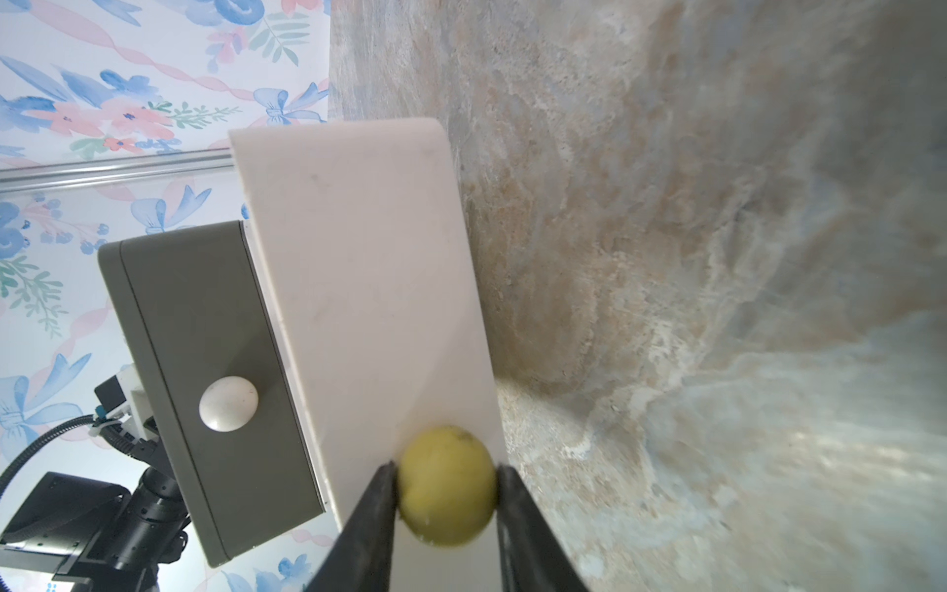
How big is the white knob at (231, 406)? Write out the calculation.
Physical size ≈ 3.0 cm
Opposite edges: (210, 385), (247, 422)
Apparent size = sqrt((247 - 210)^2 + (422 - 385)^2) = 52 px
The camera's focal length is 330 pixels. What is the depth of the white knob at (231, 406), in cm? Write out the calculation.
Depth = focal length * physical size / apparent size = 330 * 3.0 / 52 = 19.0 cm
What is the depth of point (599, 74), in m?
0.13
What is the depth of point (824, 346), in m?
0.09
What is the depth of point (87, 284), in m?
0.67
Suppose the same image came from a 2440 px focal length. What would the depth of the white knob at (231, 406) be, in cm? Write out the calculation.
Depth = focal length * physical size / apparent size = 2440 * 3.0 / 52 = 140.8 cm
